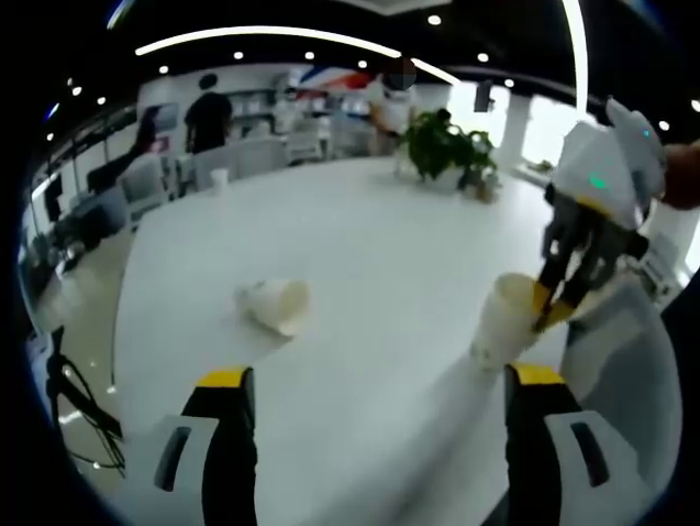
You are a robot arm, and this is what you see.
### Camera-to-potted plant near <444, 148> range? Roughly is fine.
70 cm

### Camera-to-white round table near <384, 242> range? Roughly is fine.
50 cm

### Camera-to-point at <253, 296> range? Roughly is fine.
27 cm

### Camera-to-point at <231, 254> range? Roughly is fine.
45 cm

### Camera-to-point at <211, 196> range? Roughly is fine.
79 cm

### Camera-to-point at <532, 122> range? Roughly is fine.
298 cm

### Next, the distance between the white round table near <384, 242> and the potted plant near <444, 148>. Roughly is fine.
49 cm

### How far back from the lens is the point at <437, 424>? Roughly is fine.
19 cm

